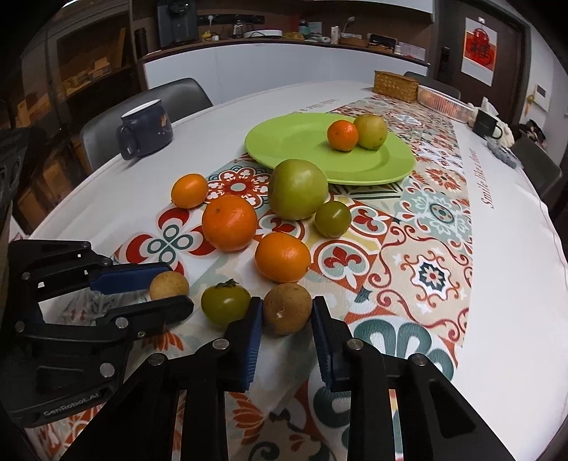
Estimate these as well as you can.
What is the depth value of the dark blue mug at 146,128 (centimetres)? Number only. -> 26.2
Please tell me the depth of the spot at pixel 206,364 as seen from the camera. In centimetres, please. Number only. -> 6.5
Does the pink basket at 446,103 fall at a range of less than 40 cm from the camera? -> No.
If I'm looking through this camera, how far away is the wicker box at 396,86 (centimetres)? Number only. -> 56.6
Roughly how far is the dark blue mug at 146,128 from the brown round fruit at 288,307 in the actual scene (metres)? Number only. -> 0.351
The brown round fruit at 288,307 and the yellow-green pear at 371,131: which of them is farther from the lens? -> yellow-green pear
